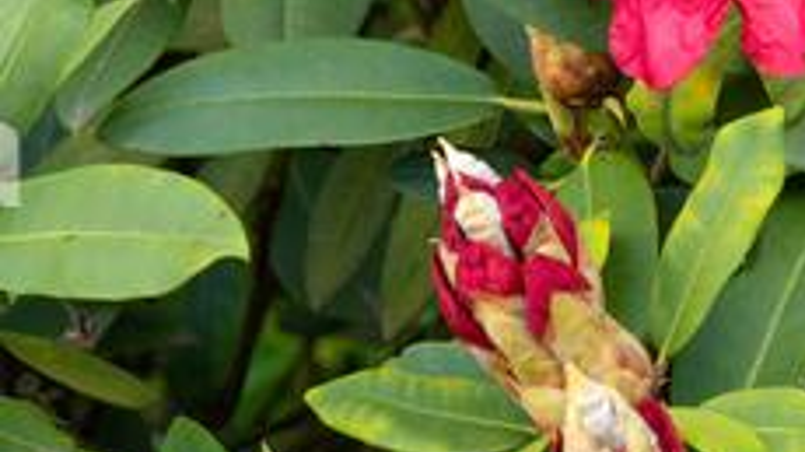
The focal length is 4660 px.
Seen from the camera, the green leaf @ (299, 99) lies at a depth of 125 centimeters.
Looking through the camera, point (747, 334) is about 118 centimeters away.
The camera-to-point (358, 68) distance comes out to 127 centimeters.
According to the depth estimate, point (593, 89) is 125 centimeters from the camera.
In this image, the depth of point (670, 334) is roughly 115 centimeters.
